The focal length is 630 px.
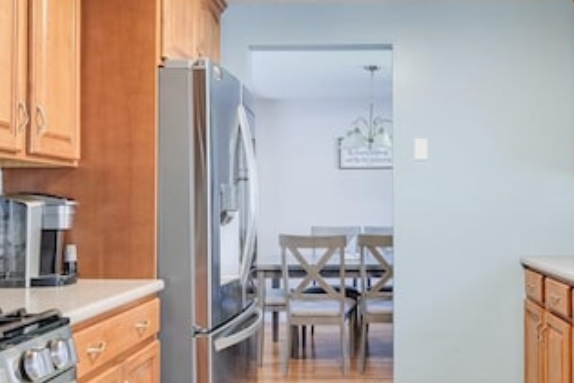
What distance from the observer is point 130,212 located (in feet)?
7.95

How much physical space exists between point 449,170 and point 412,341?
907mm

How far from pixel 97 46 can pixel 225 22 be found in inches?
41.7

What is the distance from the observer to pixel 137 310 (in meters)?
2.14

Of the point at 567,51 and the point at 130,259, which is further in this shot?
the point at 567,51

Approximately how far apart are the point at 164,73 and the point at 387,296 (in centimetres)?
250

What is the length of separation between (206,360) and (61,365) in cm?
87

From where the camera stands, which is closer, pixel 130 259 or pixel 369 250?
pixel 130 259

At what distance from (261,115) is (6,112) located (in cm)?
494

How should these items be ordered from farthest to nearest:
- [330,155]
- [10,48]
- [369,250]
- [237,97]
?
[330,155] → [369,250] → [237,97] → [10,48]

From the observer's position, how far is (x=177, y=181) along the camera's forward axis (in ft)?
7.83

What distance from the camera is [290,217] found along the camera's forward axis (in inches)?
267

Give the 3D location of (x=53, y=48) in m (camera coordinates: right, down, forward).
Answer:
(-0.79, -0.48, 2.31)

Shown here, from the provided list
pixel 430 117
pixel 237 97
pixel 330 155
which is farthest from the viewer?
pixel 330 155

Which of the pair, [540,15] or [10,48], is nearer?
[10,48]

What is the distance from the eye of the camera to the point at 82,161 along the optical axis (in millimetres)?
2480

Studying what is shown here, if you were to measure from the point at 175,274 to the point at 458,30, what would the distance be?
192 centimetres

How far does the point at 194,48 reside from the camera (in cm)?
290

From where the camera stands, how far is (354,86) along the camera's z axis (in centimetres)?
629

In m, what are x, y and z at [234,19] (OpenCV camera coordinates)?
(-0.26, -0.89, 3.42)

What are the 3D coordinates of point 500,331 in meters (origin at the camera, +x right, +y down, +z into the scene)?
(1.10, 0.72, 3.11)

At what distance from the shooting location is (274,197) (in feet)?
22.3

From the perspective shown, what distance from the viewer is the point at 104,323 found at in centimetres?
190
